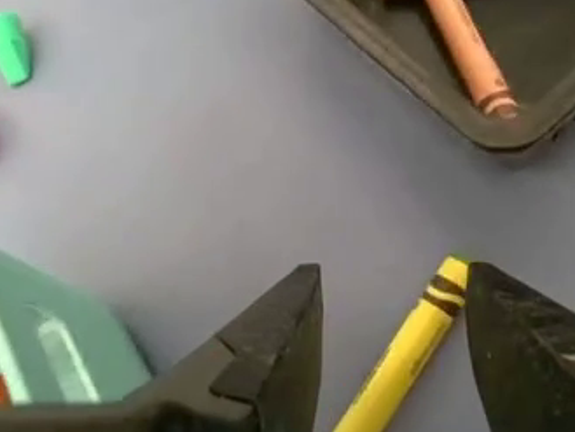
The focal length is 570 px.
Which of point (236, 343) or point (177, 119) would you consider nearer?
point (236, 343)

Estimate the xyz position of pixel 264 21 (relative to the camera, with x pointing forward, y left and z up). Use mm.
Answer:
(175, 7, 60)

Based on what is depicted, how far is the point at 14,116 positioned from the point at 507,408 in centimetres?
18.5

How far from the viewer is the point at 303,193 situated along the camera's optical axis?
15.1cm

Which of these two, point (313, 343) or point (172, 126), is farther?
point (172, 126)

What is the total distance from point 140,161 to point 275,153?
0.04 m

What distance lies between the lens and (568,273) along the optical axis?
119 mm

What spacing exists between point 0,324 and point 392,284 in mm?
80

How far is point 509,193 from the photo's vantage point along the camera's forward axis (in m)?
0.13

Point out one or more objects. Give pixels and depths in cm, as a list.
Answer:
- black tray (539, 58): 13.4 cm

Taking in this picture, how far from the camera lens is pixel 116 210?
173 millimetres

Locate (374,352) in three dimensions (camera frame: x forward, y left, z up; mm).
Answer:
(130, -20, -31)

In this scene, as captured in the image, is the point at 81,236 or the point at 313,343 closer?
the point at 313,343

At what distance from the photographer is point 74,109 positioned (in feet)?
0.64

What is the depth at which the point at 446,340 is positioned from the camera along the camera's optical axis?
0.12 metres

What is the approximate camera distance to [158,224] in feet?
0.54

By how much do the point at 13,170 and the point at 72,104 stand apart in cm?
2.9

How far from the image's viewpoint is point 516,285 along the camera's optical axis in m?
0.09
